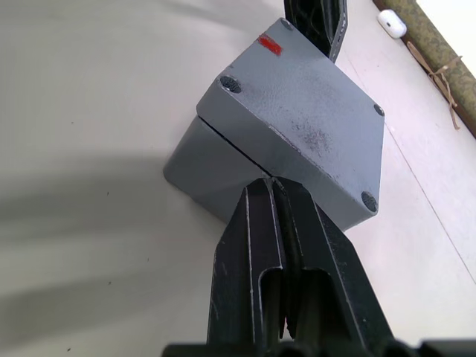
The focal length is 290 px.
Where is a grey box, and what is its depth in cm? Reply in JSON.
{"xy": [207, 172], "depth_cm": 11.8}
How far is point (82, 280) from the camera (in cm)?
9.8
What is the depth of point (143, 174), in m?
0.126
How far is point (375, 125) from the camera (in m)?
0.140
